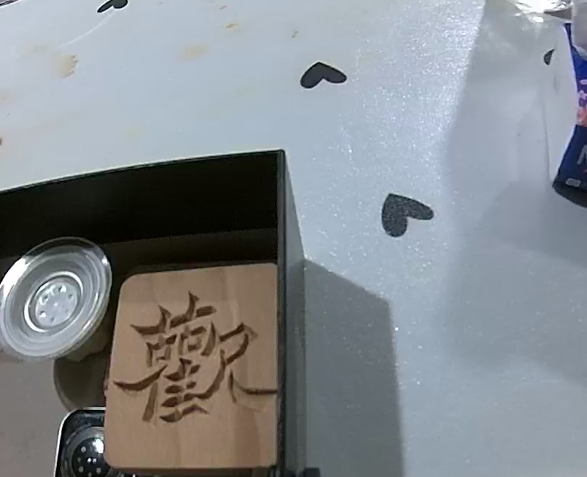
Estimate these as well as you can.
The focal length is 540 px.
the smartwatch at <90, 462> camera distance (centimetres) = 18.7
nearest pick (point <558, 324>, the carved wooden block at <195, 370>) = carved wooden block at <195, 370>
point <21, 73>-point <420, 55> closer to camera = point <420, 55>
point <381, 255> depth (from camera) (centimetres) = 24.2
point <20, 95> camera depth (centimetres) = 36.8
